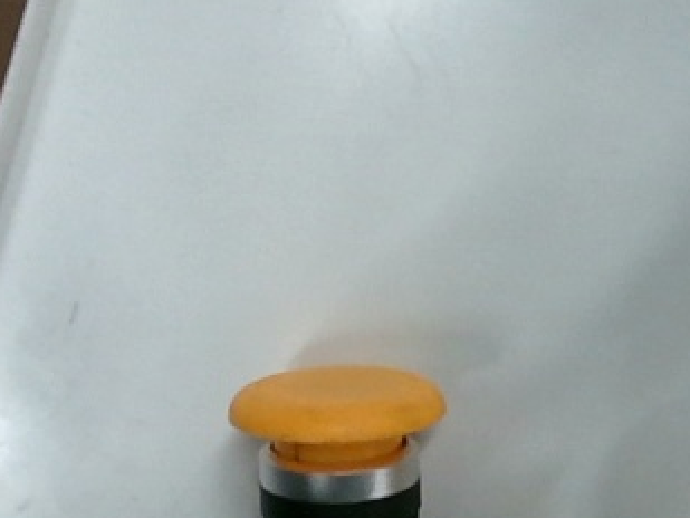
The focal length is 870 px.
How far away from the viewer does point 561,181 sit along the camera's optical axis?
177 millimetres

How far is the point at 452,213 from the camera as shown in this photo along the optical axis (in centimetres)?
17.9

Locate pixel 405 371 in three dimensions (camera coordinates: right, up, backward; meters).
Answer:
(0.013, -0.023, -0.178)

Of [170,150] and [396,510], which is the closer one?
[396,510]

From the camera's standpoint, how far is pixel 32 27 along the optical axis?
185 mm

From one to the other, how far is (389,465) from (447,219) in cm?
5.5

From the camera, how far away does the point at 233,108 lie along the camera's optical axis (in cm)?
18.1

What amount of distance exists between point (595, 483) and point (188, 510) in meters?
0.09

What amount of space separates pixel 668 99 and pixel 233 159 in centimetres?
9.0

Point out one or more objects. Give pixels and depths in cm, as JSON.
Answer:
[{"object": "tray floor", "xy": [675, 103], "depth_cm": 17.5}, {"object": "button", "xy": [336, 505], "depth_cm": 14.6}]

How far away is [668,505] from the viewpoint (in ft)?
0.59

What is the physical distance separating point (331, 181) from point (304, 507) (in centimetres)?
6.7

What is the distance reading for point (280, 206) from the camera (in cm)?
18.1

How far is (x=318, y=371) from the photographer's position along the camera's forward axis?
0.550 ft

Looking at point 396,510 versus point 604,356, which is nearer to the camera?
point 396,510

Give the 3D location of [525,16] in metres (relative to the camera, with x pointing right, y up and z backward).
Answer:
(0.037, 0.049, -0.176)

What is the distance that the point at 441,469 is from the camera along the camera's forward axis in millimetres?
181
